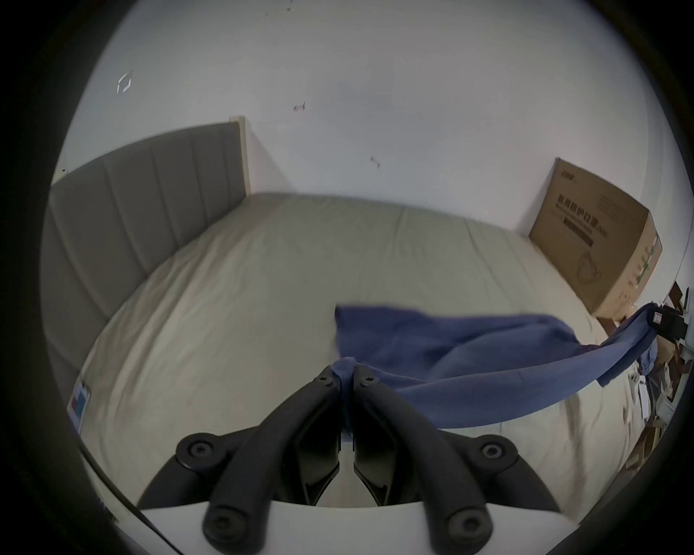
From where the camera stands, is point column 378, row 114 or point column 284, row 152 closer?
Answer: point column 378, row 114
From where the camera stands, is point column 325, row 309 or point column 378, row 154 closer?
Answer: point column 325, row 309
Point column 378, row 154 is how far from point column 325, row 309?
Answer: 70.9 centimeters
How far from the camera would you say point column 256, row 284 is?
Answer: 39.4 centimeters
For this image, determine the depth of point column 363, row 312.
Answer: 35.2 centimeters
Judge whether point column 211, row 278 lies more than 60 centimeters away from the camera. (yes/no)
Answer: no
